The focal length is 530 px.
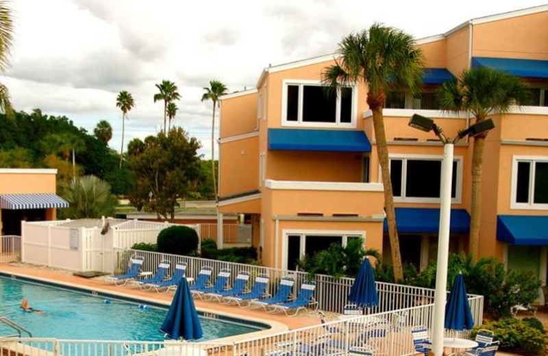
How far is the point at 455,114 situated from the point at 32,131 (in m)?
54.8

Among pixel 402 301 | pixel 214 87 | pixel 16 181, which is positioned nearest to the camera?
pixel 402 301

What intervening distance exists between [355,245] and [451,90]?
268 inches

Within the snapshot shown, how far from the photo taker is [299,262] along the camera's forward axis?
18828 millimetres

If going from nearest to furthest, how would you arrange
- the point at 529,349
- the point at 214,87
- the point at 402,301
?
1. the point at 529,349
2. the point at 402,301
3. the point at 214,87

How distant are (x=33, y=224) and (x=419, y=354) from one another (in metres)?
20.4

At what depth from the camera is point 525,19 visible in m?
23.9

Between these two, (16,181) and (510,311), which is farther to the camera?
(16,181)

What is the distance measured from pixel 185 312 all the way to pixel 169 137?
1110 inches

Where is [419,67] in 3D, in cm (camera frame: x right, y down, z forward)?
(473, -360, 1725)

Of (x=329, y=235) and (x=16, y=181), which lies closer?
(x=329, y=235)

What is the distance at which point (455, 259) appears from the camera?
1777 cm

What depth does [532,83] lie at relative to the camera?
79.6 ft

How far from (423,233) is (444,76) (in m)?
7.48

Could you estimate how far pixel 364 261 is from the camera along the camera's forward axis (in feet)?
48.7

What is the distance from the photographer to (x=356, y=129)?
2458 centimetres

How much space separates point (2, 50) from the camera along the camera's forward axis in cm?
1184

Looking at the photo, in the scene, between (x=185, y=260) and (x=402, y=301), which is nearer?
(x=402, y=301)

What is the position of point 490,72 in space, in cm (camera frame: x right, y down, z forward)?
(771, -376, 1886)

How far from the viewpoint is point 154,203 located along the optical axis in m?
37.6

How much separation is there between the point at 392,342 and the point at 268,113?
46.4 feet

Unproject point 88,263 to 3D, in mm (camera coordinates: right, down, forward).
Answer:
(-8412, 3888, 24000)

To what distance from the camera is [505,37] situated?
78.0 ft
